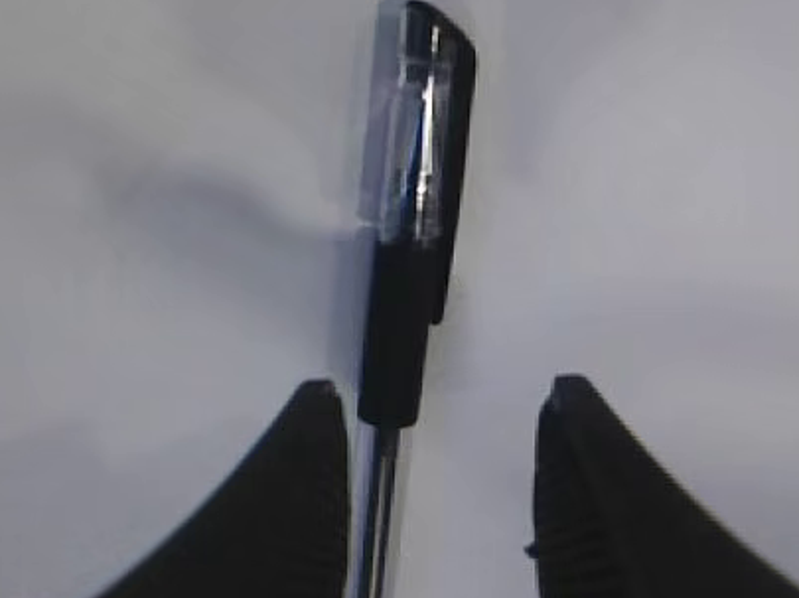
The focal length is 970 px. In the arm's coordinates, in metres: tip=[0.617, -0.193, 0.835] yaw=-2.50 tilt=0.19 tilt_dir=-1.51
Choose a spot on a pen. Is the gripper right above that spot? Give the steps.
Pen: at (433, 87)
Where the gripper would land: (410, 300)
Gap right in the image ≈ 0.004 m
Gap up in the image ≈ 0.033 m
Image right, in the arm's axes = (cos(yaw), sin(yaw)) = (cos(-2.50), sin(-2.50)) = (-0.801, -0.598)
Image up, in the arm's axes = (-sin(yaw), cos(yaw)) = (0.598, -0.801)
Move = gap right × image right + gap up × image up = 0.004 × (-0.801, -0.598) + 0.033 × (0.598, -0.801) = (0.017, -0.029) m
New position = tip + move = (0.617, -0.193) + (0.017, -0.029) = (0.634, -0.222) m
Length of the move = √(0.017² + (-0.029)²) = 0.034 m
Lined up (within 0.02 m)? 0.034 ≥ 0.02, so no
